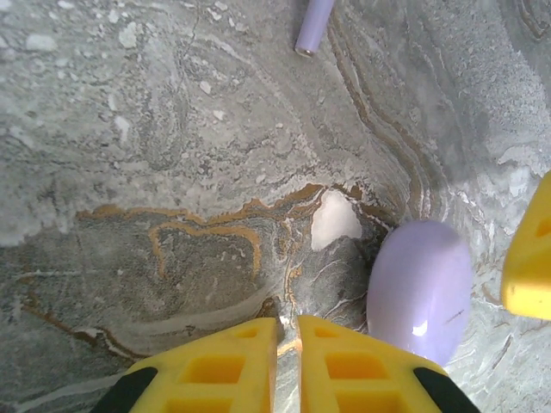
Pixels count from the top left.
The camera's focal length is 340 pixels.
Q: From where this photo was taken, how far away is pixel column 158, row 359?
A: 6.8cm or so.
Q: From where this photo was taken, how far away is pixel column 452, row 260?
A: 10.1cm or so.
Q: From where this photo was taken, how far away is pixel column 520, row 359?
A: 19.6cm or so.
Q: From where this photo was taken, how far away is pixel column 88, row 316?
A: 6.8cm or so.
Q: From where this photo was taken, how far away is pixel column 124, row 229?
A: 7.1cm or so.
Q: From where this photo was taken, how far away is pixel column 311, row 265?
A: 10.1cm or so.
